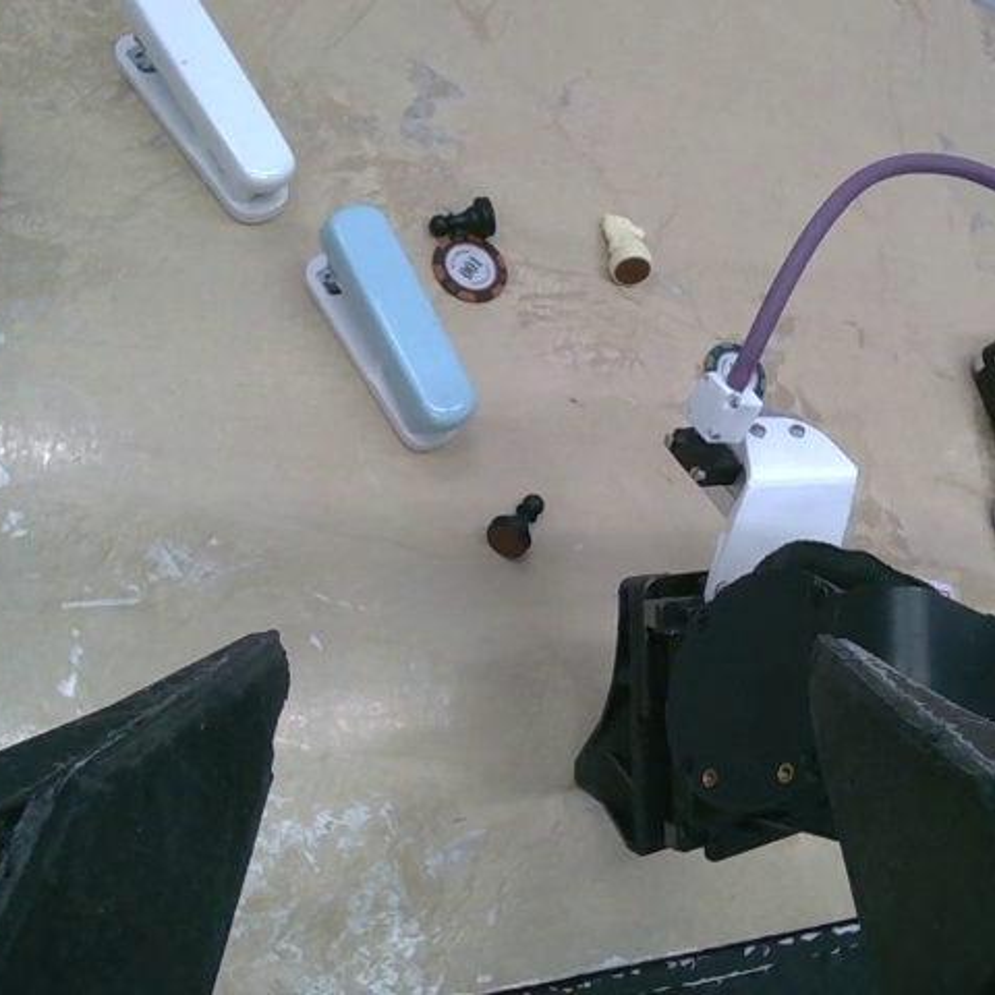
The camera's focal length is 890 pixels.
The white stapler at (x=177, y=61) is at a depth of 37 centimeters.
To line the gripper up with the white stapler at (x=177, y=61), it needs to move 17 centimeters to the left.
